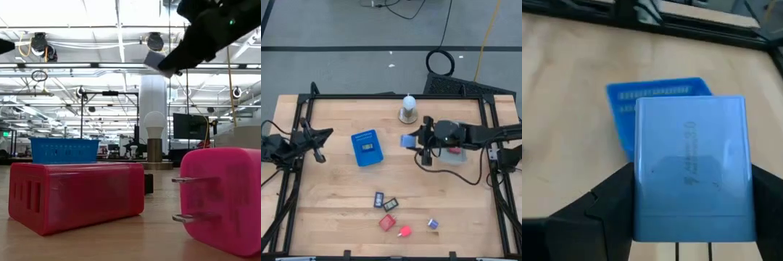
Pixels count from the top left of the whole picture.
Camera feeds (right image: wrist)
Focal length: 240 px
width of the light blue block located at <692, 177>: 41 mm
